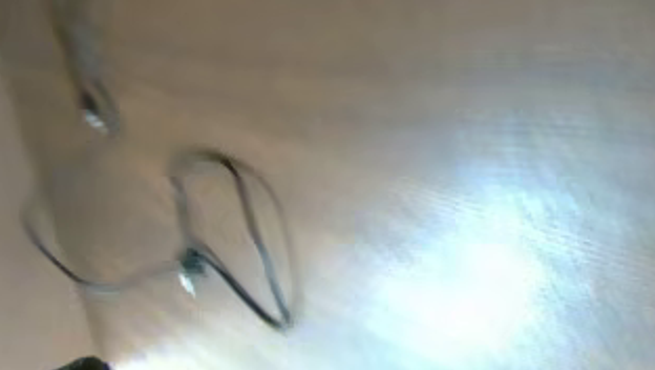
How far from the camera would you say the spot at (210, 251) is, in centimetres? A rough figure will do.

50 centimetres.

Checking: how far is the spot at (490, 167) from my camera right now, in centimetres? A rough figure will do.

25 centimetres.

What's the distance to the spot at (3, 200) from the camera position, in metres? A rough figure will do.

0.82 metres.

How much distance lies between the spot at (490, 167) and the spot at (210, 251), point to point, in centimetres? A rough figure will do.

29 centimetres.

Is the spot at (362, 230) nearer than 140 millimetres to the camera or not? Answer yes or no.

No.

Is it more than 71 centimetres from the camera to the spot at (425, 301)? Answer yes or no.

No.

